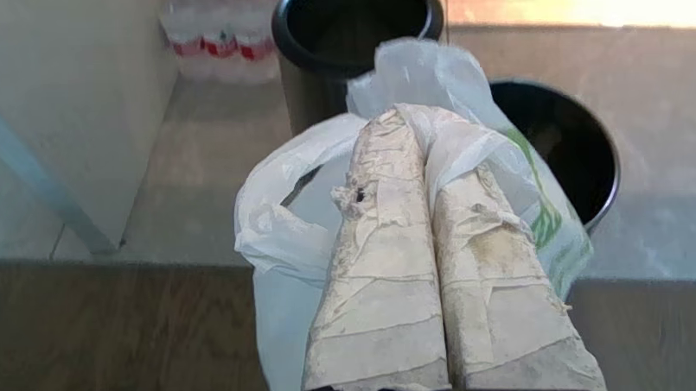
**Compare the depth of the surface at column 232, row 113 and the dark wood floor at pixel column 33, row 338; which is closer to the camera?**
The dark wood floor at pixel column 33, row 338.

**Compare the depth of the steel bin at pixel column 577, row 141 and the surface at column 125, row 282; which is closer to the camera?**
The steel bin at pixel column 577, row 141.

**Compare the depth of the darker bin at pixel column 313, row 92 and the surface at column 168, row 120; which is closer to the camera?**
The darker bin at pixel column 313, row 92.

**Compare the depth of the surface at column 680, row 141 and the surface at column 22, row 46; which is closer to the camera?**
The surface at column 22, row 46.

**Is the surface at column 649, row 143 at less than 170 cm from the camera? Answer yes or no.**
Yes.

